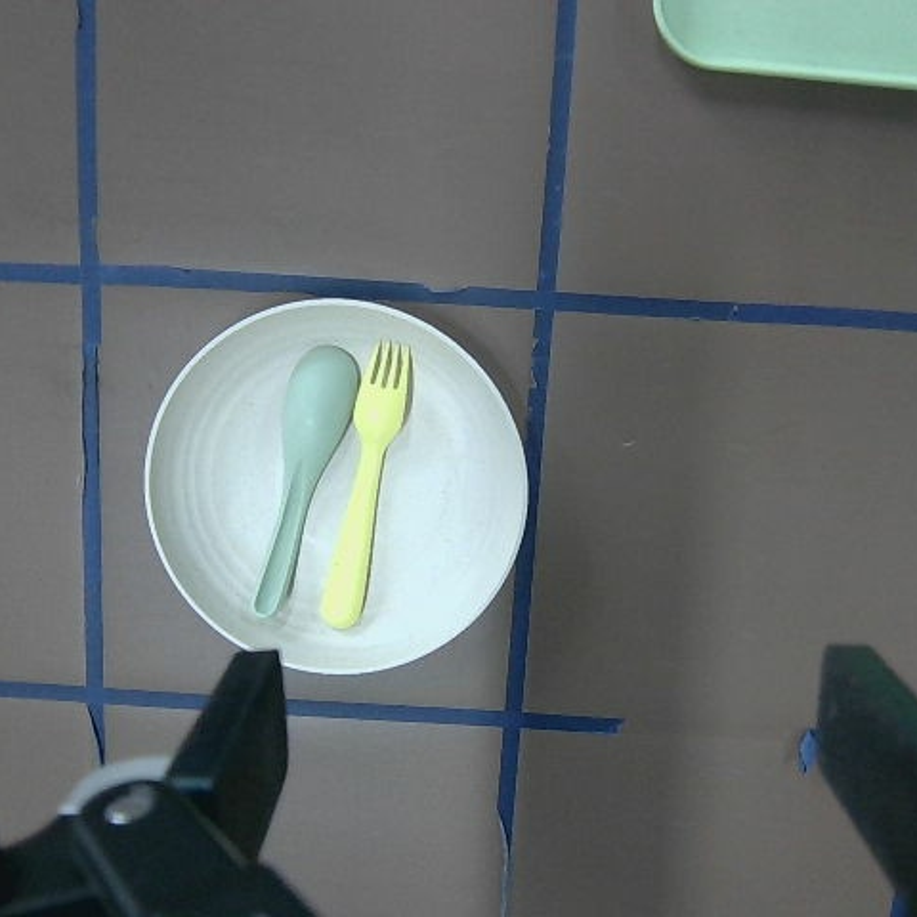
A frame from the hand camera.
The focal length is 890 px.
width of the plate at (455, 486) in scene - 19.9 centimeters
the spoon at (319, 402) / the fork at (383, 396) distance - 3.3 centimeters
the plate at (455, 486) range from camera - 48.5 centimeters
